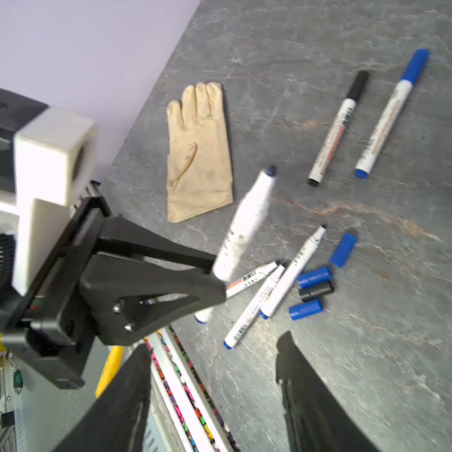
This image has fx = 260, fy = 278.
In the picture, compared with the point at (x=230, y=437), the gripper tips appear higher.
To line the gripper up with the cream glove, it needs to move 2.3 cm to the left.
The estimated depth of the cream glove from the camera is 44.8 cm.
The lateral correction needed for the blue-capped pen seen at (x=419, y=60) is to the right.
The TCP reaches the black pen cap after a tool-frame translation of 17.4 cm to the right, 7.5 cm up and 27.6 cm forward.
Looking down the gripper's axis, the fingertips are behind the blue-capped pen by 24.7 cm.
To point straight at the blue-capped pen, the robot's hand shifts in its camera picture up.
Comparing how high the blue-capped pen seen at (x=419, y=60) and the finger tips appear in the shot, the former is higher.
